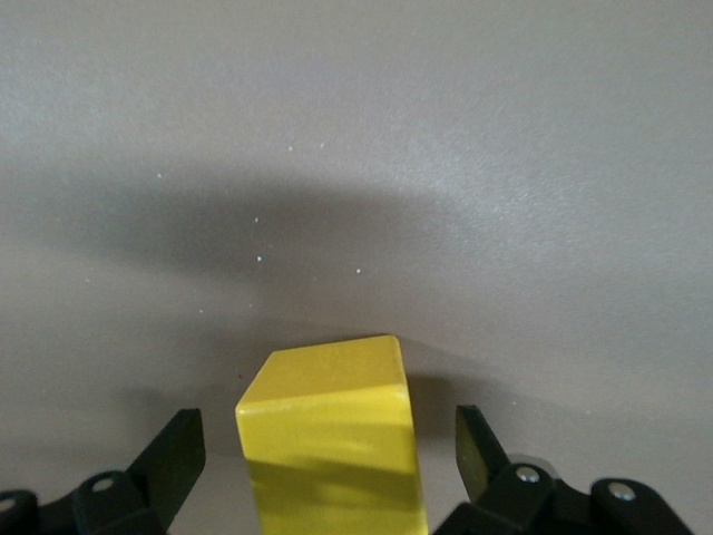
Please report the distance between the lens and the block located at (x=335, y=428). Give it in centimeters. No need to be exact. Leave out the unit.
12
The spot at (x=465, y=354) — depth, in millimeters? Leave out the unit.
167
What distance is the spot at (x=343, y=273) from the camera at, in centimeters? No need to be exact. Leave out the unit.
16
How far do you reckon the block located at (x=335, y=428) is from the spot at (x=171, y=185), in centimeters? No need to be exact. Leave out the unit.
11
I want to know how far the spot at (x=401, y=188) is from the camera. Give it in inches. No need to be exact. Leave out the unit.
6
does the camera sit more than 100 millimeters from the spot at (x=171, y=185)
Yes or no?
Yes.
